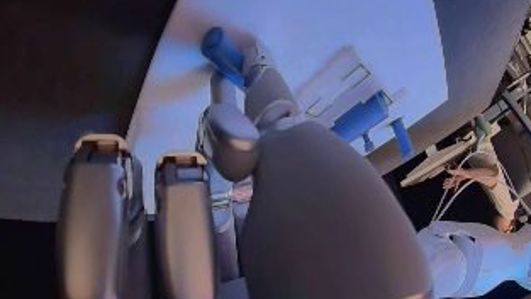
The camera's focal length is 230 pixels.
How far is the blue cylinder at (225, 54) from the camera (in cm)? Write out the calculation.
Physical span ≈ 2.5 cm
Endpoints: (206, 34), (242, 73)
Span in pixels = √((242 - 206)² + (73 - 34)²) = 53 px
Distance from the camera = focal length · physical span / span in pixels = 230 · 2.5 / 53 = 10.8 cm
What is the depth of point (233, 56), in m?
0.115
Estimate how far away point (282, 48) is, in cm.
13.4
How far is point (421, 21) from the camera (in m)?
0.148
